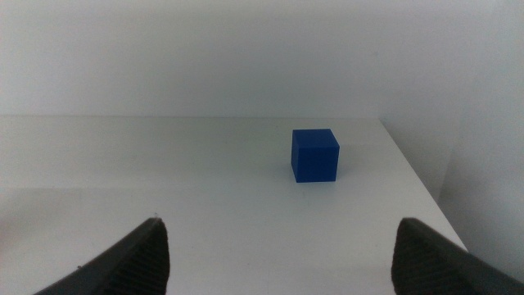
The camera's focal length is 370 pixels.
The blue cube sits thirty-four centimetres from the gripper's fingertips.
